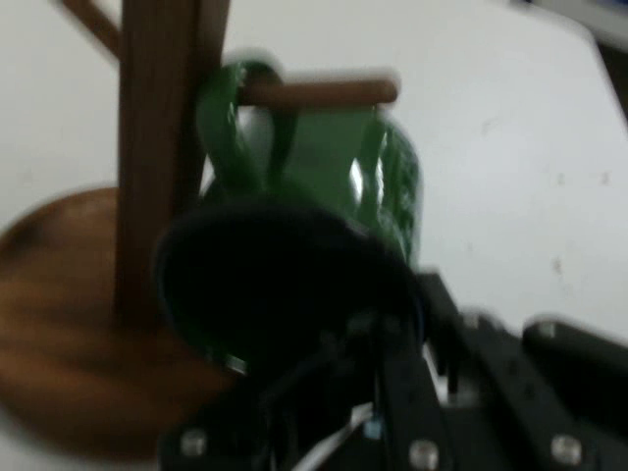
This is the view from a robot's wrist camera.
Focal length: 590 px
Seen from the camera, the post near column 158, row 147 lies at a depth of 0.178 meters.
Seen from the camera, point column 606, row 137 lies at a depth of 0.496 meters.
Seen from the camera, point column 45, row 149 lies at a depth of 0.302 meters.
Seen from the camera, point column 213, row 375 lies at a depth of 0.245 meters.
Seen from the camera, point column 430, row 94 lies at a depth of 0.456 meters.
